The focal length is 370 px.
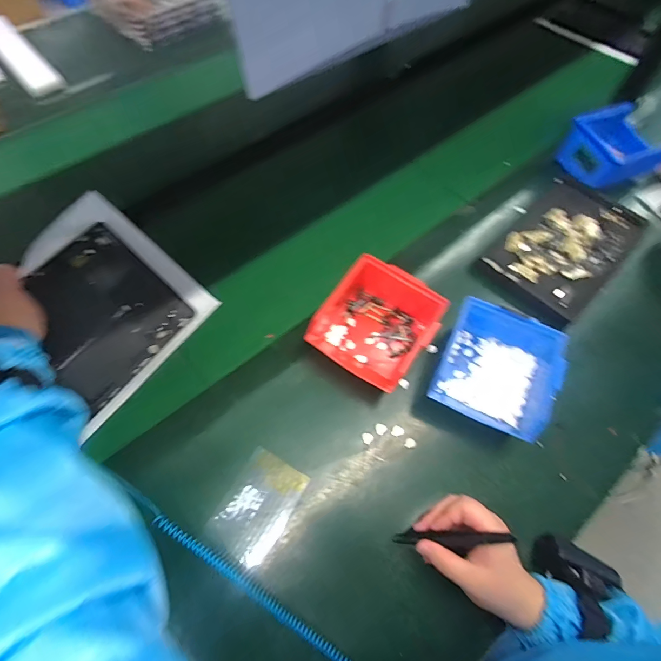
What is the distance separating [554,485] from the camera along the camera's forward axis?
1.368 feet

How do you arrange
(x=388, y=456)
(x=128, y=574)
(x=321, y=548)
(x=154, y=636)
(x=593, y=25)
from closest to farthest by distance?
(x=154, y=636)
(x=128, y=574)
(x=321, y=548)
(x=388, y=456)
(x=593, y=25)

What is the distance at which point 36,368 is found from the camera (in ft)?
1.066

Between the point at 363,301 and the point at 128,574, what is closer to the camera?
the point at 128,574

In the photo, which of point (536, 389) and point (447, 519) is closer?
point (447, 519)

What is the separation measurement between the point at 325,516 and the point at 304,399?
0.442 feet

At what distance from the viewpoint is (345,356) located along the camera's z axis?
0.481m

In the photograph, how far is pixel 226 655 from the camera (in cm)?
33.5

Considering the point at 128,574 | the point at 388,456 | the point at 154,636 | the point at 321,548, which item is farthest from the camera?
the point at 388,456

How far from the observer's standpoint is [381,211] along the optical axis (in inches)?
25.34

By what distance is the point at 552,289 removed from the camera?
20.96 inches

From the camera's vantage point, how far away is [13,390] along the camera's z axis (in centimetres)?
27.2

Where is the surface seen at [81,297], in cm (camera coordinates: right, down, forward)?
(-29.4, -3.8, 44.0)

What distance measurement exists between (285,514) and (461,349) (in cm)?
29.6

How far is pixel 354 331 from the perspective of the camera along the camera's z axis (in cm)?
50.0

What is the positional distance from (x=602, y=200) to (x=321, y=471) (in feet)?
1.900

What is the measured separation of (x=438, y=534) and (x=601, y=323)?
0.370 m

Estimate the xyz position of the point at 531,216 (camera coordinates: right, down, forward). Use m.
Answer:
(0.311, -0.175, 0.594)

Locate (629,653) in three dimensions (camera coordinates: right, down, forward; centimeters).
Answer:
(21.2, 23.0, 25.9)

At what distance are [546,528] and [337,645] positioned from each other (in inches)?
9.70

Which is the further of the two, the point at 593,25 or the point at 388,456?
the point at 593,25

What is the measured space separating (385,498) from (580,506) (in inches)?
8.42

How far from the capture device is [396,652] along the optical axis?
1.116ft
